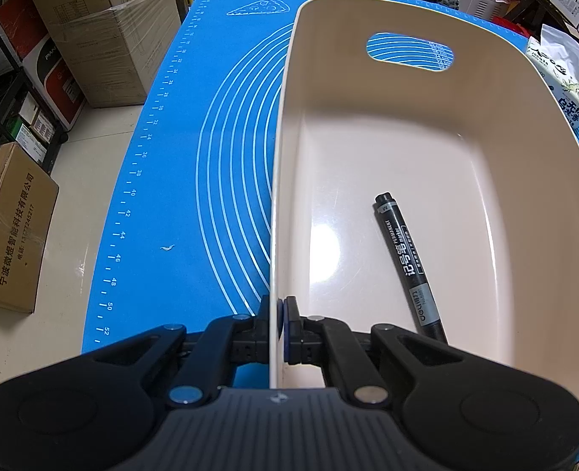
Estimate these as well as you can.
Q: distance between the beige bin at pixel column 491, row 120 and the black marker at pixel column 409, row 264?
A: 6.7in
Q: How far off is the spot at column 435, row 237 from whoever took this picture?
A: 9.6in
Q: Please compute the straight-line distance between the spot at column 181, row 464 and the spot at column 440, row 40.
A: 11.8in
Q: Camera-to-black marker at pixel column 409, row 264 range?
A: 8.7in
